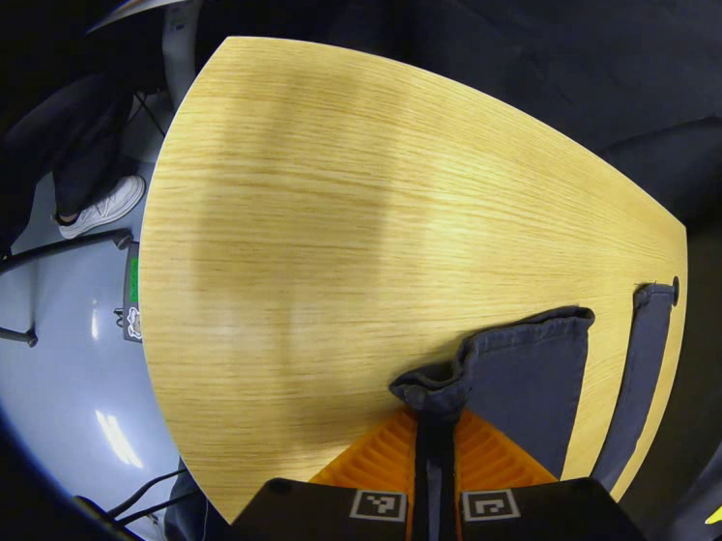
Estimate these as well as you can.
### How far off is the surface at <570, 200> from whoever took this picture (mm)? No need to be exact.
179

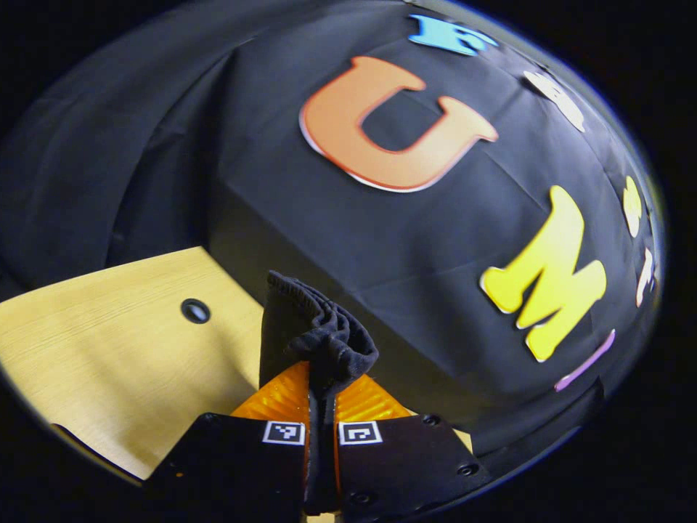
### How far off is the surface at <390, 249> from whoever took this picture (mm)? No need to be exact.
386

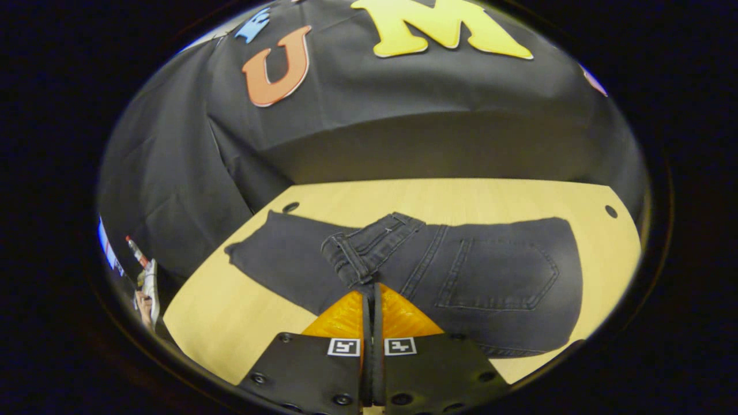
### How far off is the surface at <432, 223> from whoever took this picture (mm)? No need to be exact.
332

